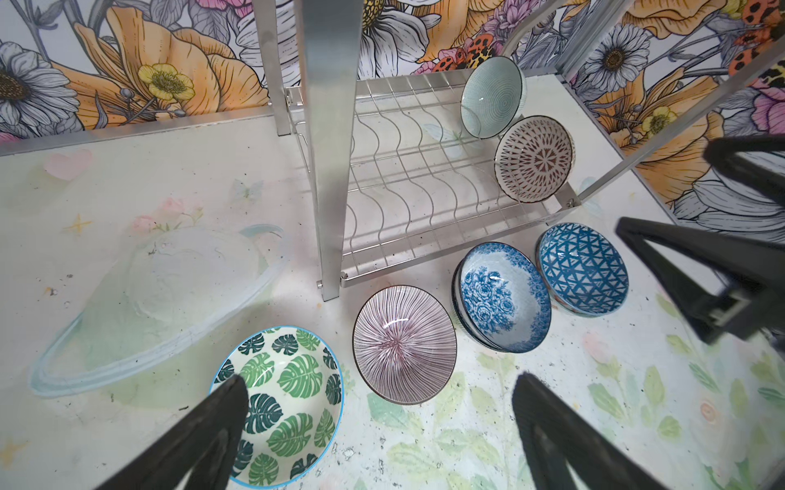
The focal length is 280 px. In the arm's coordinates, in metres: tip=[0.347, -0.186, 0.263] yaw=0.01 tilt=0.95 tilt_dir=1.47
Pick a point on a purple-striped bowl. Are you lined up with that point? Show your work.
Purple-striped bowl: at (404, 343)
Spot straight below the gripper: (345, 391)
Offset right in the picture ≈ 0.066 m
Offset up in the picture ≈ 0.047 m
Picture right, in the arm's axes = (cos(yaw), sin(yaw)) = (cos(0.01), sin(0.01)) = (1.000, 0.010)
Picture up, in the arm's axes = (-sin(yaw), cos(yaw)) = (-0.010, 1.000)
Move = offset right · picture right + offset up · picture up = 0.066 · (1.000, 0.010) + 0.047 · (-0.010, 1.000) = (0.066, 0.048) m
New position = tip + move = (0.347, -0.186) + (0.066, 0.048) = (0.413, -0.138) m
Distance to move = √(0.066² + 0.048²) = 0.082 m
Lined up (within 0.02 m)? 0.082 ≥ 0.02, so no
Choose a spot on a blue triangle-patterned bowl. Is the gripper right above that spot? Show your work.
Blue triangle-patterned bowl: at (584, 270)
Spot straight below the gripper: (345, 391)
Offset right in the picture ≈ 0.332 m
Offset up in the picture ≈ 0.142 m
Picture right, in the arm's axes = (cos(yaw), sin(yaw)) = (cos(0.01), sin(0.01)) = (1.000, 0.010)
Picture up, in the arm's axes = (-sin(yaw), cos(yaw)) = (-0.010, 1.000)
Move = offset right · picture right + offset up · picture up = 0.332 · (1.000, 0.010) + 0.142 · (-0.010, 1.000) = (0.331, 0.145) m
New position = tip + move = (0.347, -0.186) + (0.331, 0.145) = (0.678, -0.041) m
Distance to move = √(0.331² + 0.145²) = 0.361 m
Lined up (within 0.02 m)? 0.361 ≥ 0.02, so no
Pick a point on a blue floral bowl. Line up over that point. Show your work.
Blue floral bowl: at (505, 297)
Spot straight below the gripper: (345, 391)
Offset right in the picture ≈ 0.200 m
Offset up in the picture ≈ 0.100 m
Picture right, in the arm's axes = (cos(yaw), sin(yaw)) = (cos(0.01), sin(0.01)) = (1.000, 0.010)
Picture up, in the arm's axes = (-sin(yaw), cos(yaw)) = (-0.010, 1.000)
Move = offset right · picture right + offset up · picture up = 0.200 · (1.000, 0.010) + 0.100 · (-0.010, 1.000) = (0.199, 0.102) m
New position = tip + move = (0.347, -0.186) + (0.199, 0.102) = (0.546, -0.084) m
Distance to move = √(0.199² + 0.102²) = 0.224 m
Already lined up (within 0.02 m)? 0.224 ≥ 0.02, so no
